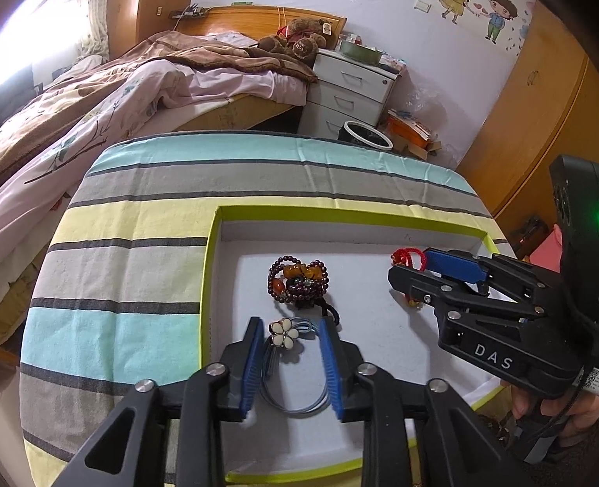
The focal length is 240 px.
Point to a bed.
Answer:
(100,105)

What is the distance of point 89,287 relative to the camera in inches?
4.46

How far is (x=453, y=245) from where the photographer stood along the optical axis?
0.214m

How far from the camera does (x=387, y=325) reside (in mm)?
150

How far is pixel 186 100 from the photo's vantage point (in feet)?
1.821

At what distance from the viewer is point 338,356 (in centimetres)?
8.5

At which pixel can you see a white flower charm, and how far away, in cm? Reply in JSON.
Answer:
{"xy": [282, 334], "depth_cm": 11.7}

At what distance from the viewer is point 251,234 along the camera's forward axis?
16.4 cm

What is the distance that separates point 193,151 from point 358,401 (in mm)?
255

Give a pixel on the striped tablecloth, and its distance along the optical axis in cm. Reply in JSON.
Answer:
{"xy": [139, 230], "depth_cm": 15.3}

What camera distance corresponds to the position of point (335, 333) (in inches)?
4.02

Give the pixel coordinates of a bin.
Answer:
(364, 135)

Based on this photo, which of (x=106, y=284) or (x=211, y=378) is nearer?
(x=211, y=378)

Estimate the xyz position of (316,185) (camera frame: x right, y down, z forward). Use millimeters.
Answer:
(17, -56, 229)

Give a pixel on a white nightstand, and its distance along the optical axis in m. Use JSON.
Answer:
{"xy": [347, 93], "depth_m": 0.991}

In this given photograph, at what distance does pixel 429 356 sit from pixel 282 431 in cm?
11.4

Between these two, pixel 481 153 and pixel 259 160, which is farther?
pixel 481 153

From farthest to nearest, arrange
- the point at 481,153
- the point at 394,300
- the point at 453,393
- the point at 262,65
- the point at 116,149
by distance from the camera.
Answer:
1. the point at 481,153
2. the point at 262,65
3. the point at 116,149
4. the point at 394,300
5. the point at 453,393

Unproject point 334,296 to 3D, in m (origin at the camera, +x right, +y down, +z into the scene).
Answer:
(0.023, 0.035, 0.155)

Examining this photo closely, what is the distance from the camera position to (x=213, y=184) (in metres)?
0.201

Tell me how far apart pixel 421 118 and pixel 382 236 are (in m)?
1.495

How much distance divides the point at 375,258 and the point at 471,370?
0.424 ft
